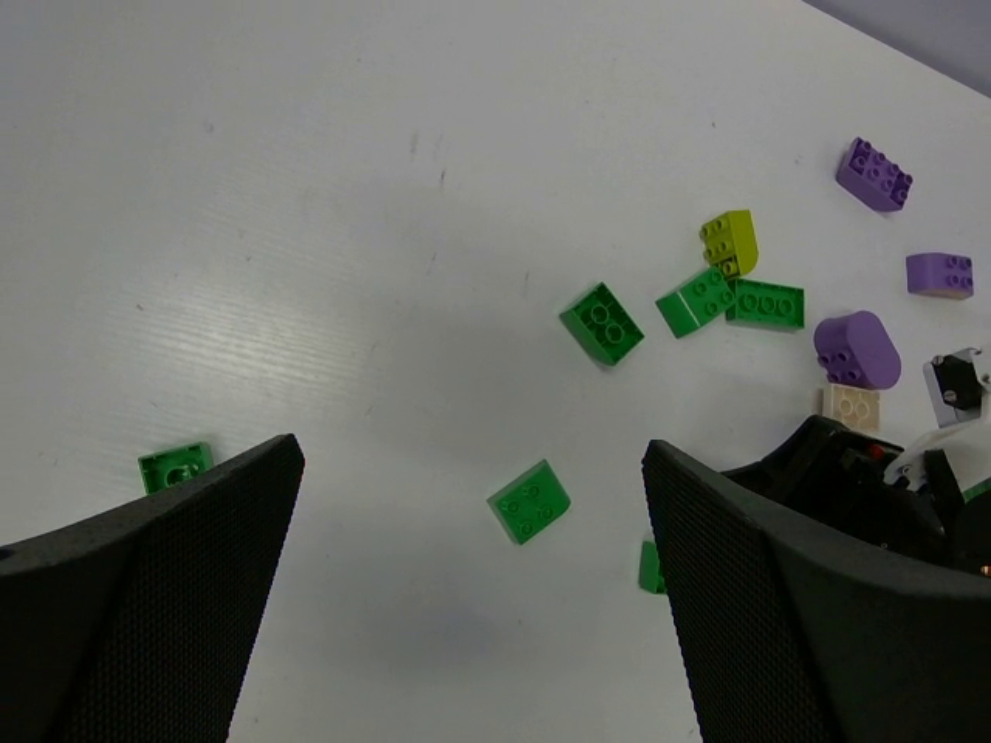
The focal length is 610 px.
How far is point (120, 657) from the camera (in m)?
0.079
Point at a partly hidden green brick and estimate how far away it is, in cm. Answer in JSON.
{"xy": [171, 468], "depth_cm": 31.6}
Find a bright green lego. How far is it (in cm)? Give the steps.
Location: (596, 318)
Edge pixels: (580, 299), (625, 355)
Apparent span = sqrt((625 - 580)**2 + (355 - 299)**2) = 72 px
Actual span ~ 4.8 cm
Depth = focal length * actual span / apparent span = 610 * 4.8 / 72 = 40.7 cm
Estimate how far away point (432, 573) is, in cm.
36.8
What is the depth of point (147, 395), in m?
0.333
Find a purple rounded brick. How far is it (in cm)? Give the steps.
Location: (858, 355)
Edge pixels: (848, 316), (866, 388)
Apparent span = sqrt((866 - 848)**2 + (388 - 316)**2) = 74 px
Actual span ~ 5.6 cm
Depth = focal length * actual span / apparent span = 610 * 5.6 / 74 = 46.2 cm
